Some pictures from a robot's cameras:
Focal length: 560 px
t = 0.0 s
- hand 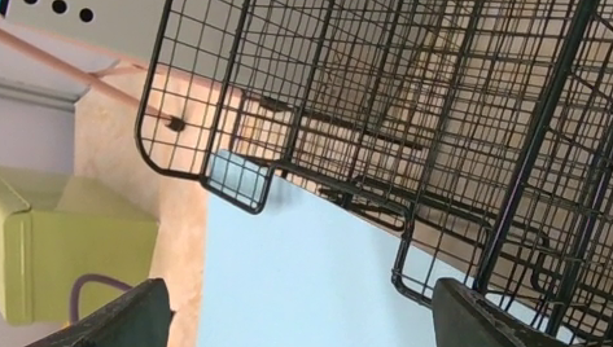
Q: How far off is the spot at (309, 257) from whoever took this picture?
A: Around 11.3in.
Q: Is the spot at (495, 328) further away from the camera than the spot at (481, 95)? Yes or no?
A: No.
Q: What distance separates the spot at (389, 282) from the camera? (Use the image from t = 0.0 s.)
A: Around 9.9in.
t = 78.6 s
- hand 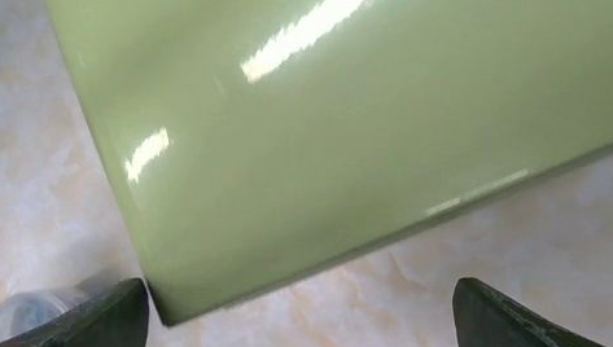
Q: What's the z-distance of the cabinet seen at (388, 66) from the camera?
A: Around 4.5in.
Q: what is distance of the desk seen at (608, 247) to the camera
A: Around 10.6in.
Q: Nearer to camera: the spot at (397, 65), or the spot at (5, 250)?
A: The spot at (397, 65).
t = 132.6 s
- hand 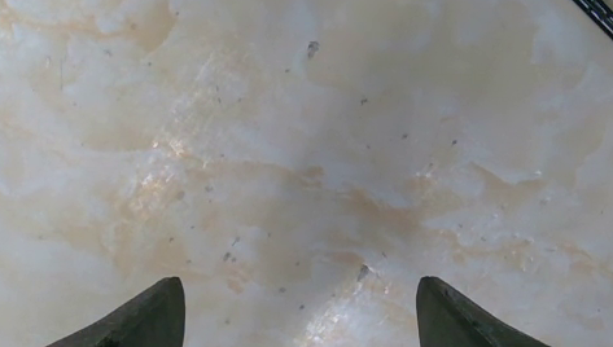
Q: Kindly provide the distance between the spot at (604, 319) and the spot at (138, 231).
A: Around 7.2in.
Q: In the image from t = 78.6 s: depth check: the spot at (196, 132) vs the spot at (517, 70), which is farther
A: The spot at (196, 132).
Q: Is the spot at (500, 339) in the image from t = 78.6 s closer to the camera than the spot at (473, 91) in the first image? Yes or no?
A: Yes.
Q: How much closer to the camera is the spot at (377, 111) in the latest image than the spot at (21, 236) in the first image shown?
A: 18.8in.
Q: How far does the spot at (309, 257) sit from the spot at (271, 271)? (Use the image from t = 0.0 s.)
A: Around 1.3in.
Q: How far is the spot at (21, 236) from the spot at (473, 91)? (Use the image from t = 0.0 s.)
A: Around 21.8in.
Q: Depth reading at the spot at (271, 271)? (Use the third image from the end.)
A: Around 12.1in.
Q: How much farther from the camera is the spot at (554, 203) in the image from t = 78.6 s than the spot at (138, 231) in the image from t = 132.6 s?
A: 2.5in.
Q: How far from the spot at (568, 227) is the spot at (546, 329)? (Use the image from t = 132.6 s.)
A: Around 1.6in.
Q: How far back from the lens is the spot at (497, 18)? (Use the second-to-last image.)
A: Around 4.2in.
